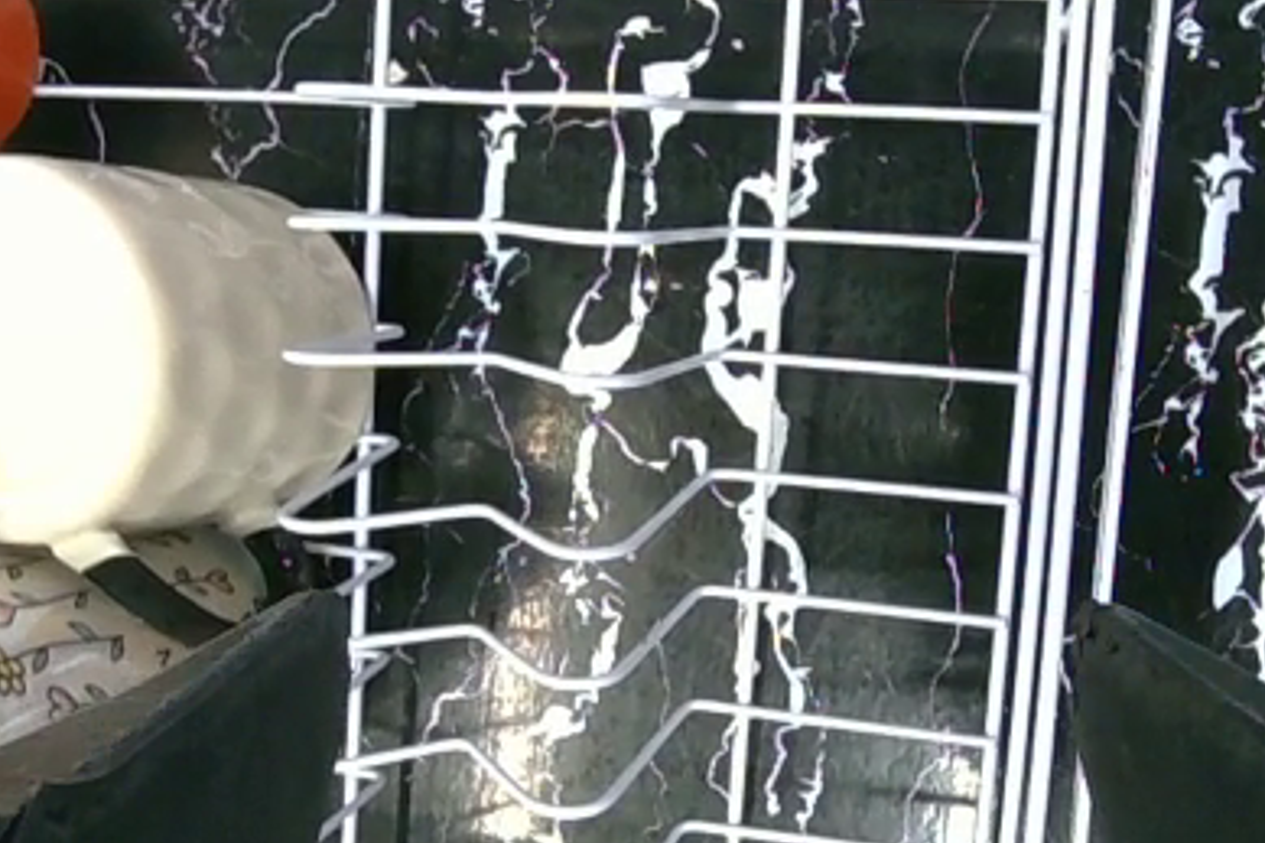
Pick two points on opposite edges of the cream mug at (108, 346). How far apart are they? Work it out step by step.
Actual span ~ 9.0 cm
Edge pixels: (17, 541), (187, 179)
Span in pixels = sqrt((187 - 17)**2 + (541 - 179)**2) = 400 px
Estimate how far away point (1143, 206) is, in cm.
31.6
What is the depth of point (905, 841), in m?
0.336
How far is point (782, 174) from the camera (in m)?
0.334
